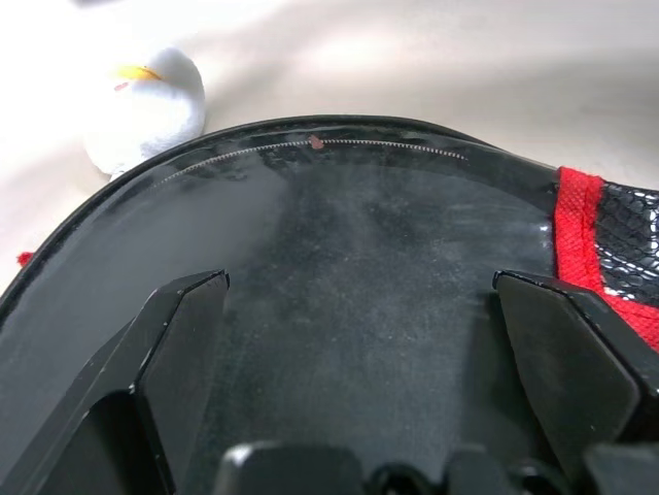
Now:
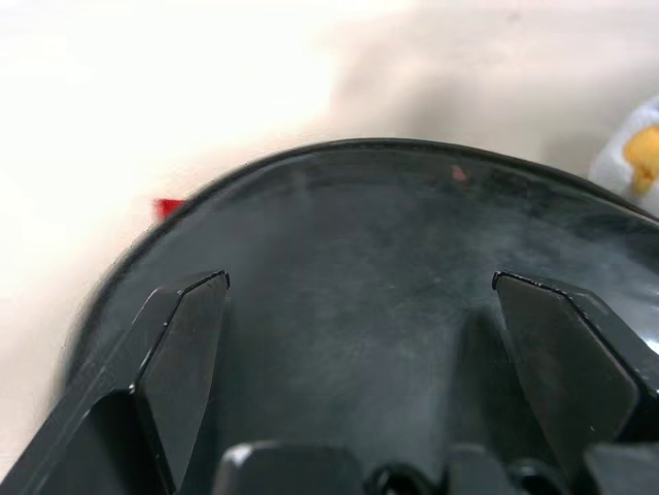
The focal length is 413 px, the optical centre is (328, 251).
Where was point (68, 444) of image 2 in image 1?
on the gripper
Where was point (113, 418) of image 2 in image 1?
on the gripper
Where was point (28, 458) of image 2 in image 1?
on the gripper
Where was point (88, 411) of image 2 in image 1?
on the gripper
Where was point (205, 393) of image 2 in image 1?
on the gripper
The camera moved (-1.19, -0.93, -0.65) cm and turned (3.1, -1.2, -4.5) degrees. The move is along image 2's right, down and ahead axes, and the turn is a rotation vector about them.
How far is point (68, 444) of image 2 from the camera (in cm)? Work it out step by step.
Same point in image 1: it moves with the camera, so can't triangulate
Estimated depth: about 5.3 cm
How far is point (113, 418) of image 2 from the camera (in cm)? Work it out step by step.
Same point in image 1: it moves with the camera, so can't triangulate
Estimated depth: about 5.7 cm
